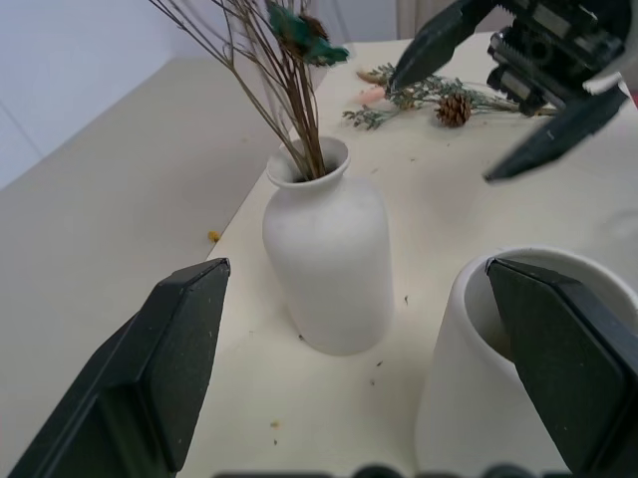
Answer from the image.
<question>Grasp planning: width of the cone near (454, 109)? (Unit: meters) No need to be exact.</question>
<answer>0.04 meters</answer>
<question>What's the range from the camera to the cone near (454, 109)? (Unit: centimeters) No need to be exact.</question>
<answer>45 centimeters</answer>
